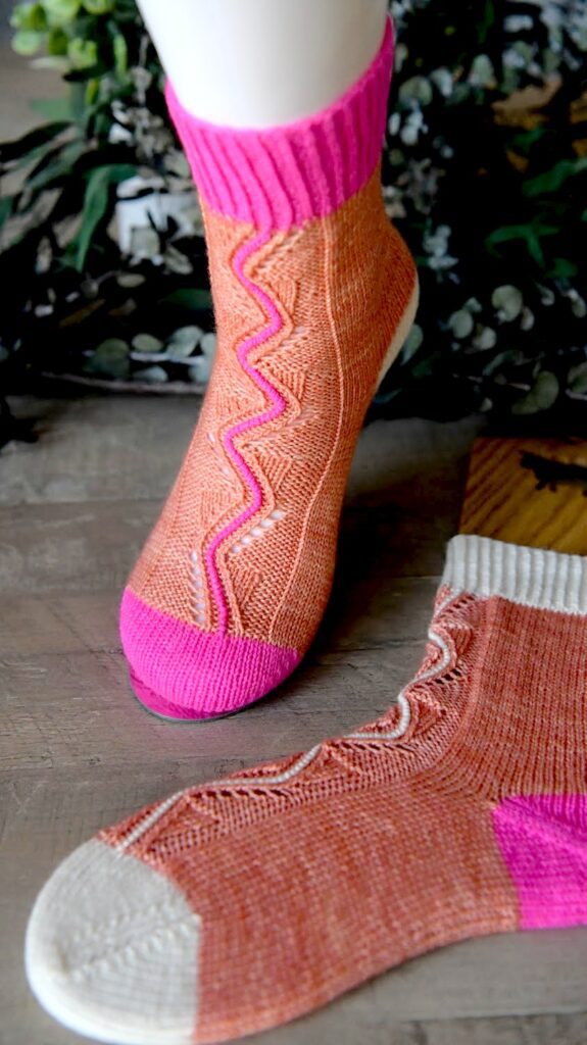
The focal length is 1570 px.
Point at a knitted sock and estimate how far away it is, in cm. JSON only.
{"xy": [273, 401], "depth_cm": 67.9}
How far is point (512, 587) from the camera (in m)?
0.73
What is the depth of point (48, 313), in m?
0.88
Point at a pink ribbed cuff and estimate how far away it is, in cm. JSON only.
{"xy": [291, 155], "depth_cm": 60.4}
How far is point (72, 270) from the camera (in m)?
0.87
